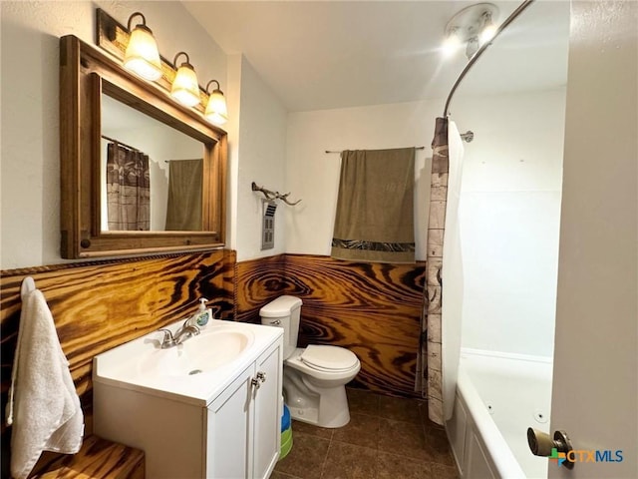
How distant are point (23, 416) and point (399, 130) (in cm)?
239

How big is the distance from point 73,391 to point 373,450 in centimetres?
155

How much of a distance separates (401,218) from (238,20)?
1.59m

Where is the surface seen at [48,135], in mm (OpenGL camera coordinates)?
(-826, 318, -777)

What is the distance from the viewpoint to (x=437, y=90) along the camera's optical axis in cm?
187

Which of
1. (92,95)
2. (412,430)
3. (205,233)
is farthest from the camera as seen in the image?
(412,430)

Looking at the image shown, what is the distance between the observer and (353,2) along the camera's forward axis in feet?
3.85

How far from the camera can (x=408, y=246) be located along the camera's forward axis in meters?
1.98

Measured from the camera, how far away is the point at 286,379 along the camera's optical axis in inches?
73.1

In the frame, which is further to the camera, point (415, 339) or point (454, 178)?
point (415, 339)

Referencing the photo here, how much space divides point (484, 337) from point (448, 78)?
6.17ft

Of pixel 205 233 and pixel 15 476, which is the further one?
pixel 205 233

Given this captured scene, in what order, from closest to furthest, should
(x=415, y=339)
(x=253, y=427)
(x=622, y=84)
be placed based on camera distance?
(x=622, y=84), (x=253, y=427), (x=415, y=339)

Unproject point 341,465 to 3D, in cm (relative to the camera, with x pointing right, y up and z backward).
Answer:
(13, -127, -143)

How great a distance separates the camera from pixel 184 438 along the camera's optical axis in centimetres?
82

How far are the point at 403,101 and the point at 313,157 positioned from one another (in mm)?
832

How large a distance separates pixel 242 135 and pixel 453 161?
51.3 inches

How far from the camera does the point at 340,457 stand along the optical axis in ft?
4.87

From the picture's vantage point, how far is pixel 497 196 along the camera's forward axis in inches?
74.2

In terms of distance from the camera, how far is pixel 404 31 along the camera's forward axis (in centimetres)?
133

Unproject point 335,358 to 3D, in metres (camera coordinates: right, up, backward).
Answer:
(0.11, -0.83, -1.78)

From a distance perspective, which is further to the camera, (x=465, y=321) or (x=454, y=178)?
(x=465, y=321)

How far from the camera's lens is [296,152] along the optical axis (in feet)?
7.35
